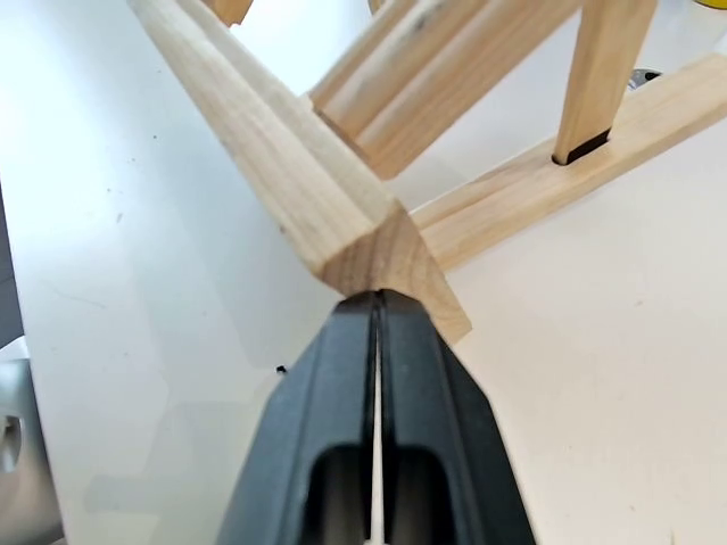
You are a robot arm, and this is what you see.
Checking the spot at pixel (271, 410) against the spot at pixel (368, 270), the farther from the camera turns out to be the spot at pixel (368, 270).
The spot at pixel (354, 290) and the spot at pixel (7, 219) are 30.9 cm apart.
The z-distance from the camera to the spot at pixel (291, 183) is 9.5 cm.
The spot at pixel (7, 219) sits 25.7 cm from the camera.
